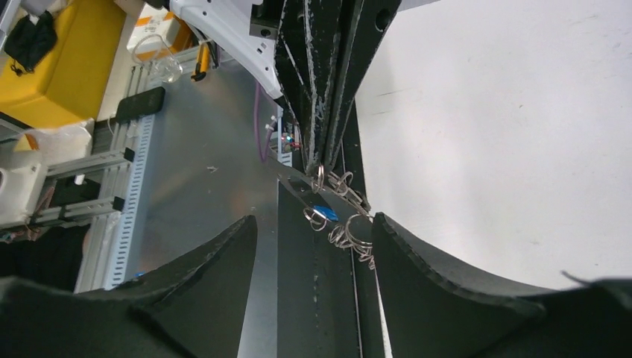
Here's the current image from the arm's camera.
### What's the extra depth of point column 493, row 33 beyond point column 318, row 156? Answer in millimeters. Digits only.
428

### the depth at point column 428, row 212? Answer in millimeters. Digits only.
506

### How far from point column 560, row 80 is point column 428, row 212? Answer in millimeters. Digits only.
312

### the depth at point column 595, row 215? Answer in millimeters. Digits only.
437

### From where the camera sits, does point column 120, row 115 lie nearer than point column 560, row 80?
no

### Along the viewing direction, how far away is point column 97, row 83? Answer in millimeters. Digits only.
2184

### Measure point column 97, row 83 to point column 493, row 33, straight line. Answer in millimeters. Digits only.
2459

